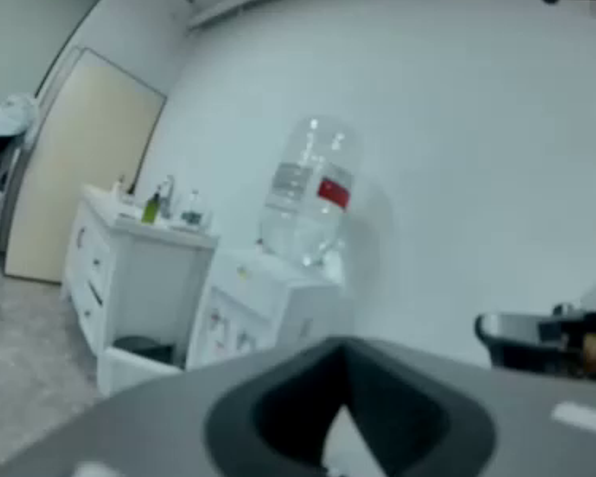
Question: hey which is further back, the spot at pixel x=317, y=45 or the spot at pixel x=493, y=180
Answer: spot at pixel x=317, y=45

Question: hey which is further back, the spot at pixel x=361, y=190 or the dispenser at x=255, y=302
Answer: spot at pixel x=361, y=190

Question: hey which is further back, the spot at pixel x=237, y=3 or the spot at pixel x=445, y=342
Answer: spot at pixel x=237, y=3

Question: hey which is further back, the spot at pixel x=530, y=177 or the spot at pixel x=204, y=91
Answer: spot at pixel x=204, y=91

Question: I need the actual distance from the dispenser at x=255, y=302 to the spot at pixel x=237, y=3, not the on-screen one. In m, please.
Answer: 2.535

